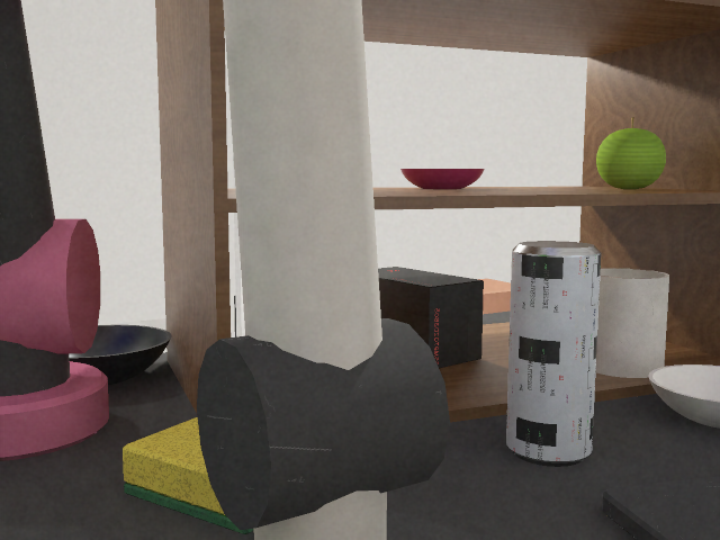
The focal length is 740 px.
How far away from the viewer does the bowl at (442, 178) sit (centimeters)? 66.6
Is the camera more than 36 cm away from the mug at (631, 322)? Yes.
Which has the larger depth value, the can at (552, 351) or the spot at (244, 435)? can at (552, 351)
